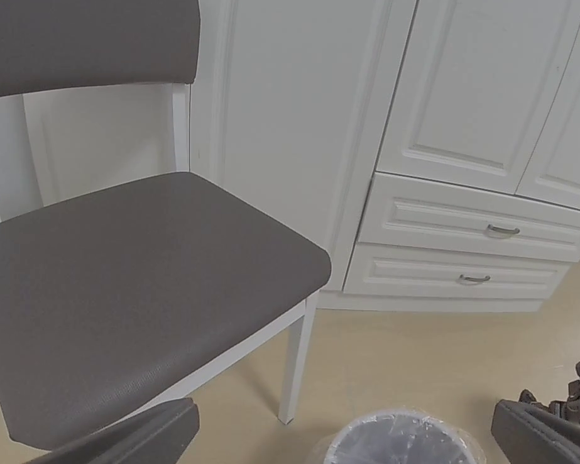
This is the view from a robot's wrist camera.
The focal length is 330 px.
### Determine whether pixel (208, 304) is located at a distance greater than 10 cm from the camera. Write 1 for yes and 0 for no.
1

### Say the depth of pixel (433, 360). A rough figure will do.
80 cm.

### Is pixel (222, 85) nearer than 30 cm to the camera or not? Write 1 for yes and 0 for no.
0

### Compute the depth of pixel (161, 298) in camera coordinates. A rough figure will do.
32 cm.

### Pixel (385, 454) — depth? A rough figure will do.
42 cm.

